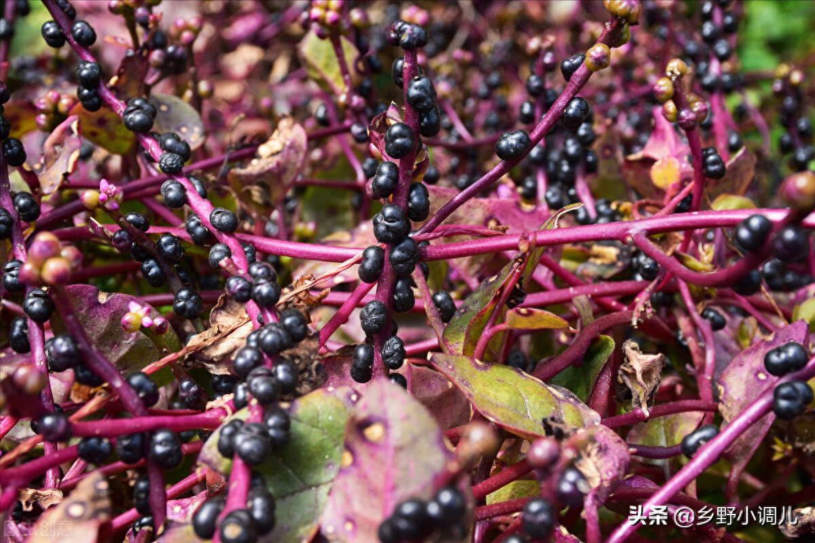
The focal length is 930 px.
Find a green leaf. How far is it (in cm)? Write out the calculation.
Position in the image: (513, 396)
Edges: (430, 363), (595, 423)
Size in pixels = sqrt((595 - 430)^2 + (423 - 363)^2) = 176 px
Actual size: about 4.3 cm
Depth = focal length * actual size / size in pixels = 930 * 4.3 / 176 = 22.7 cm
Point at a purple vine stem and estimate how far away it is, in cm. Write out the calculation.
Position in the image: (399, 201)
Edges: (377, 377), (414, 49)
Size in pixels = sqrt((414 - 377)^2 + (377 - 49)^2) = 330 px
Actual size: about 8.1 cm
Depth = focal length * actual size / size in pixels = 930 * 8.1 / 330 = 22.8 cm
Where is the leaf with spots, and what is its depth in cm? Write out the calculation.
Position in the image: (748, 390)
Edges: (730, 481), (784, 326)
Size in pixels = sqrt((784 - 730)^2 + (481 - 326)^2) = 164 px
Actual size: about 4.3 cm
Depth = focal length * actual size / size in pixels = 930 * 4.3 / 164 = 24.4 cm
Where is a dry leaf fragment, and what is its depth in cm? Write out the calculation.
Position in the image: (220, 337)
Edges: (202, 364), (240, 303)
Size in pixels = sqrt((240 - 202)^2 + (364 - 303)^2) = 72 px
Actual size: about 1.8 cm
Depth = focal length * actual size / size in pixels = 930 * 1.8 / 72 = 23.2 cm
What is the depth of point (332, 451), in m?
0.214
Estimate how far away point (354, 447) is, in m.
0.198
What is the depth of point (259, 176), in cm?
30.3
